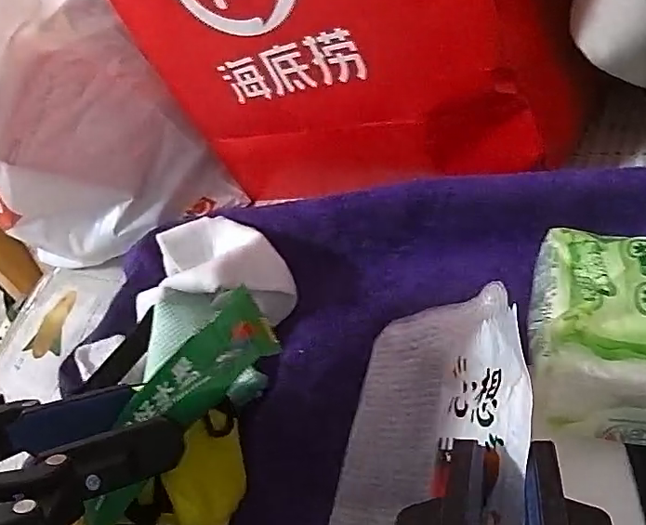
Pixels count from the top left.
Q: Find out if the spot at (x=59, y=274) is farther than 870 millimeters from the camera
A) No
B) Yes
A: A)
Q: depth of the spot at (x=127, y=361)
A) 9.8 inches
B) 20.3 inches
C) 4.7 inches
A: A)
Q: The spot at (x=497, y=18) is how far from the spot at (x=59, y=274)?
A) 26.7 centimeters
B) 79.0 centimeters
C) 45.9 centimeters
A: C)
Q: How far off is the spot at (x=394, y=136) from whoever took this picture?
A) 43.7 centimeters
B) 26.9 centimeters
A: B)
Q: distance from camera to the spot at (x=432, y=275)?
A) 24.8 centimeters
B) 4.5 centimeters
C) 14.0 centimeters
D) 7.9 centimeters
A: A)
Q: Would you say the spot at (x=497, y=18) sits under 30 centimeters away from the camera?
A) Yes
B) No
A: A)
